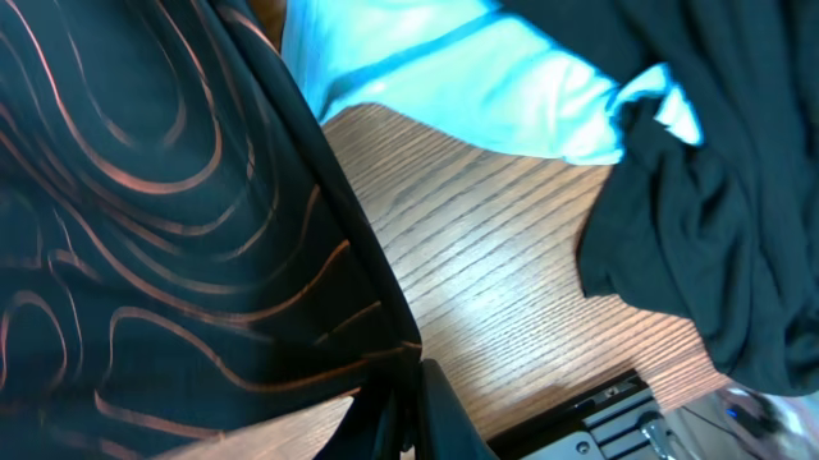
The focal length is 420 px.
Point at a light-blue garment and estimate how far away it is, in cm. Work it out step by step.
Location: (444, 59)
Opposite edges: (283, 41), (691, 109)
Size in pixels = √((691 - 283)² + (109 - 41)²) = 414 px
True size ≈ 20.1 cm
Depth = focal length · true size / size in pixels = 420 · 20.1 / 414 = 20.4 cm
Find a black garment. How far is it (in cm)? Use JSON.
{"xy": [700, 243], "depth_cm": 23.9}
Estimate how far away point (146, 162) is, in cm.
21.4
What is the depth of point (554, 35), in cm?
20.2
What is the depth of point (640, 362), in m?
0.297
